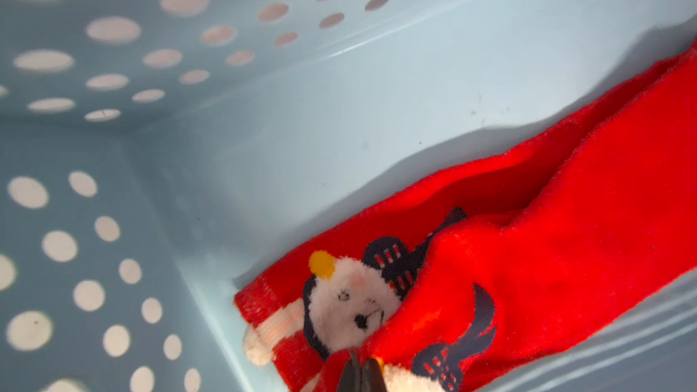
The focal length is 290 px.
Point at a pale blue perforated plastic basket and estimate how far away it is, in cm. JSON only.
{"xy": [259, 93], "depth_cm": 11.1}
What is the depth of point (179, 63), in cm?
8.2
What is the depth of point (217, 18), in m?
0.07
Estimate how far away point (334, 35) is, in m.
0.10
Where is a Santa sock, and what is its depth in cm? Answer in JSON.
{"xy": [610, 203], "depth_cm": 11.6}
